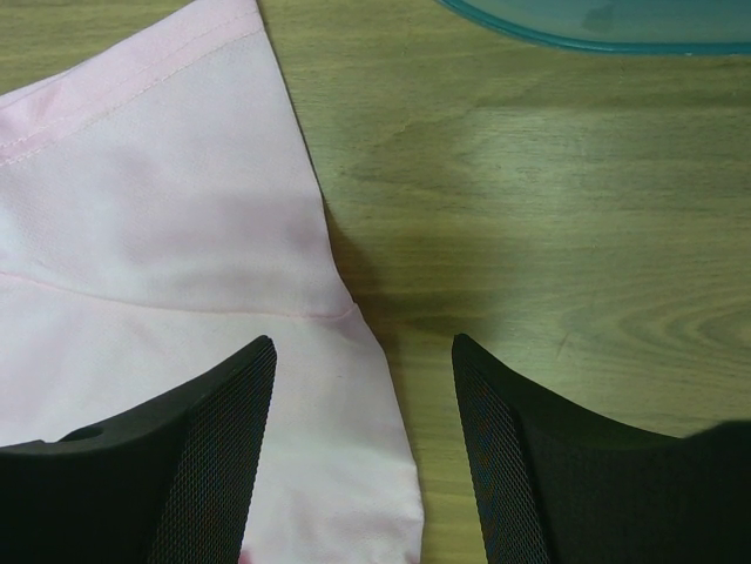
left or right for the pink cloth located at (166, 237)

Left, judging by the image.

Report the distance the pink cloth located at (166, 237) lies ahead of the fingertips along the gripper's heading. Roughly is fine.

The pink cloth located at (166, 237): 6 centimeters.

